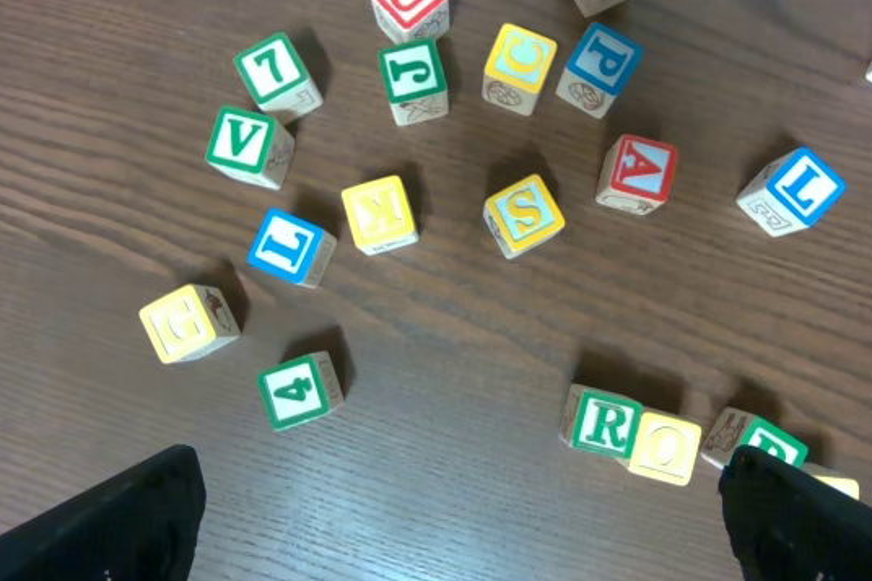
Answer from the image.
The yellow-faced block located at (x=669, y=435), compared to the yellow cube located at (x=376, y=202), appears on the right side in the image.
For the yellow-topped cube located at (x=524, y=218) to get to the green-lettered cube located at (x=249, y=153), it must be dragged across the image to the left.
The vertical direction in the picture that takes the yellow-faced block located at (x=669, y=435) to the yellow-topped cube located at (x=524, y=218) is up.
The answer for where the yellow-faced block located at (x=669, y=435) is vertically in the image relative to the yellow cube located at (x=376, y=202) is down.
